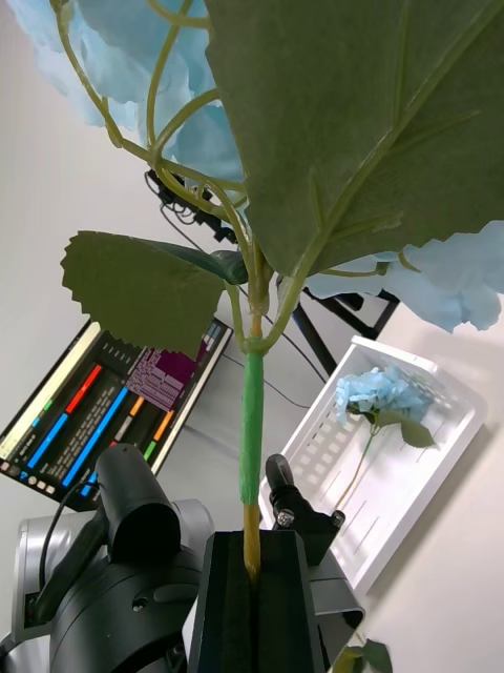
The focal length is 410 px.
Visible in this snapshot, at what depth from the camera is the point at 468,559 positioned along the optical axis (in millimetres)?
495

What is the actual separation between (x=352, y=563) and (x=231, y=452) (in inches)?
69.36

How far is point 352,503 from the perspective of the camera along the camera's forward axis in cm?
71.1

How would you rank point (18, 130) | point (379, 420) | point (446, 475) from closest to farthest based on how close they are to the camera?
point (446, 475) < point (379, 420) < point (18, 130)

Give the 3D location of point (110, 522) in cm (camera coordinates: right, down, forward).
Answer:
(-7.2, 9.7, 21.6)

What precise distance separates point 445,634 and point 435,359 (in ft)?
1.398

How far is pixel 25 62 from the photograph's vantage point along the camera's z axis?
6.455 feet

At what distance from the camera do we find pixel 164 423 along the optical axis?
1.892 metres

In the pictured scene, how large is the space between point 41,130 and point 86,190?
351mm

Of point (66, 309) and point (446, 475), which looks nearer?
point (446, 475)

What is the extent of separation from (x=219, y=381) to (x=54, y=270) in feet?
3.373

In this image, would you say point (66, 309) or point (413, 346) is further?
point (66, 309)

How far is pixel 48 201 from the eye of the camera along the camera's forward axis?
6.656 feet

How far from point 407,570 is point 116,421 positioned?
4.814 ft

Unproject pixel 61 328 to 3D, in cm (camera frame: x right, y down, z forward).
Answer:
(-92.4, -4.7, 205.3)

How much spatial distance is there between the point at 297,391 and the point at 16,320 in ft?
4.943

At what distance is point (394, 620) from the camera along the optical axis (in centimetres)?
53.6

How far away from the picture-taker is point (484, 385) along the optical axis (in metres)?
0.619

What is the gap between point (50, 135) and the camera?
6.587 ft

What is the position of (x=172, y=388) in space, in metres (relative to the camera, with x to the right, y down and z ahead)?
(-0.350, 0.239, 1.956)

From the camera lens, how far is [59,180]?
202.9cm

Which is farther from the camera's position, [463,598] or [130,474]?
[463,598]

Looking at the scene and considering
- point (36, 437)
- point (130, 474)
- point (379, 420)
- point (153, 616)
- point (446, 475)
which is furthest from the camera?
point (36, 437)
